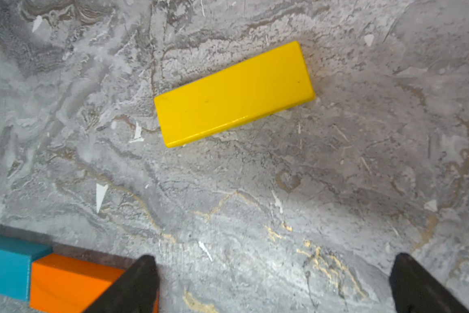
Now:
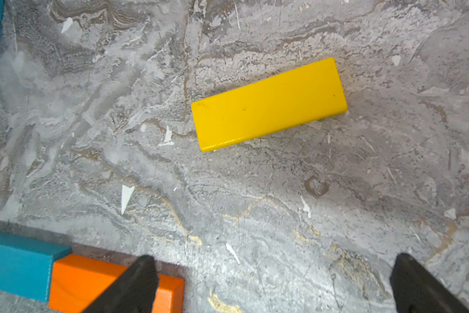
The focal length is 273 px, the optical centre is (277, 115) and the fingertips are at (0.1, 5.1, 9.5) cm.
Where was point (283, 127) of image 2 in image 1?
[249, 118]
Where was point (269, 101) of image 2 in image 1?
[233, 92]
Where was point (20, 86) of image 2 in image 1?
out of view
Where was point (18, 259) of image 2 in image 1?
out of view
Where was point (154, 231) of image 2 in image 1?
[129, 230]
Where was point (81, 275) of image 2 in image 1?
[59, 275]
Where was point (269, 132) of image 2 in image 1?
[236, 124]
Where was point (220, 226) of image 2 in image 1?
[192, 224]
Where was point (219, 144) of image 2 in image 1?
[184, 139]
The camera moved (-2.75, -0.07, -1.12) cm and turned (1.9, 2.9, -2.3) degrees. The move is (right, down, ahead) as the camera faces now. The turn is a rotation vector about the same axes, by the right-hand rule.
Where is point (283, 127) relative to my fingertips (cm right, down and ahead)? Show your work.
Match in image 1: (249, 118)
Lens distortion: small
With the camera's turn undone = (249, 118) rotated by (-1.9, -2.9, 2.3) degrees = (235, 126)
Parallax in x = 235 − 283 = -48 px
Pixels from centre = 235 − 277 = -42 px
Depth = (focal length × move right − pixels from centre × move ahead) ÷ parallax = (273 × (-2.75) − (-42) × (-1.12)) ÷ (-48) = (-750.75 − 47.04) ÷ (-48) = -797.79 ÷ (-48) = 16.6 cm
Right of the camera = (x − centre x) × depth ÷ focal length = (283 − 277) × 16.6 ÷ 273 = 0.4 cm
Down from the camera = (y − centre y) × depth ÷ focal length = (127 − 115) × 16.6 ÷ 273 = 0.7 cm
From the fingertips = (right, down, depth) − fingertips = (0.4, 0.7, 16.6) − (0.1, 5.1, 9.5) = (0.3, -4.4, 7.1) cm
Would the fingertips close on that exact spot? no
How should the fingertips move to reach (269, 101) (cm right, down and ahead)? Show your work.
Match in image 1: (233, 92)
Lens distortion: small
With the camera's turn undone = (233, 92) rotated by (-1.9, -2.9, 2.3) degrees = (220, 99)
Parallax in x = 220 − 269 = -49 px
Pixels from centre = 220 − 277 = -57 px
Depth = (focal length × move right − pixels from centre × move ahead) ÷ parallax = (273 × (-2.75) − (-57) × (-1.12)) ÷ (-49) = (-750.75 − 63.84) ÷ (-49) = -814.59 ÷ (-49) = 16.6 cm
Right of the camera = (x − centre x) × depth ÷ focal length = (269 − 277) × 16.6 ÷ 273 = -0.5 cm
Down from the camera = (y − centre y) × depth ÷ focal length = (101 − 115) × 16.6 ÷ 273 = -0.9 cm
From the fingertips = (right, down, depth) − fingertips = (-0.5, -0.9, 16.6) − (0.1, 5.1, 9.5) = (-0.6, -6.0, 7.1) cm
Would the fingertips close on that exact spot? no
